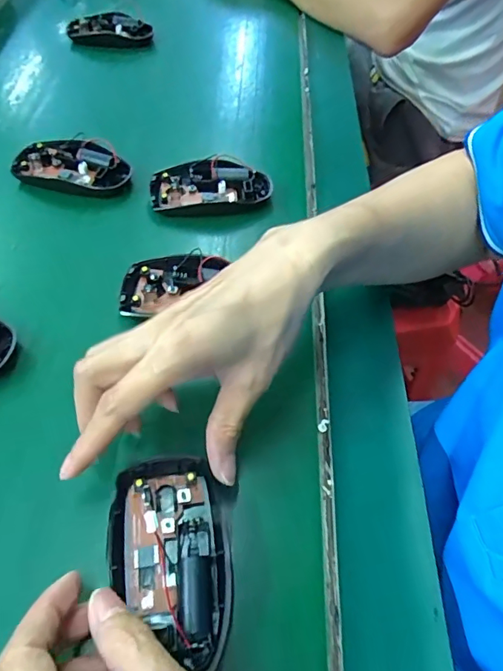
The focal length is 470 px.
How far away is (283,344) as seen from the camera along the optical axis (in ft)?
0.790

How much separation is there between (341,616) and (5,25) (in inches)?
29.86

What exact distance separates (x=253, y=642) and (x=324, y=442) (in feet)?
0.374

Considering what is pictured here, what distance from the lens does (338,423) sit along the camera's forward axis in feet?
1.037

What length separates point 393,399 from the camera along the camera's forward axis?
12.87 inches

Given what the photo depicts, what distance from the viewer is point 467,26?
2.386ft

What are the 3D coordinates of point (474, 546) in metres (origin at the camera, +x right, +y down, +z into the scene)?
(0.102, 0.096, 0.221)

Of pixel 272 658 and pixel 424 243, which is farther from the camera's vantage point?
pixel 424 243

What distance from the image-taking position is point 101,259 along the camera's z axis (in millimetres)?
392

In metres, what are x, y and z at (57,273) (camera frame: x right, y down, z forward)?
(-0.155, -0.050, 0.373)

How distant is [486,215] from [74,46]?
52.5cm

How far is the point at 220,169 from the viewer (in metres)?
0.411

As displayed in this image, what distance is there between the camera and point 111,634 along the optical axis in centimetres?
19.2

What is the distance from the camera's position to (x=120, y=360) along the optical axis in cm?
24.0

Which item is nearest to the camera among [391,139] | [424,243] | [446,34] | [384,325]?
[424,243]

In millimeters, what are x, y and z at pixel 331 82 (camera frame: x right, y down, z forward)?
(96, -306, 571)

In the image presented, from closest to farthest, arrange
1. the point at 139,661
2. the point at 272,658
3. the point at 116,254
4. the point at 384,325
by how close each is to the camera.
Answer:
the point at 139,661
the point at 272,658
the point at 384,325
the point at 116,254

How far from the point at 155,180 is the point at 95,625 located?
0.340 meters

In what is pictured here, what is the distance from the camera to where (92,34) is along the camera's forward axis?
1.874ft

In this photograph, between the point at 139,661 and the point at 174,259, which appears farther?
the point at 174,259

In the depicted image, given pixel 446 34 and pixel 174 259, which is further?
pixel 446 34

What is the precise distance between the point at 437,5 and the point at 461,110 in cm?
29.6
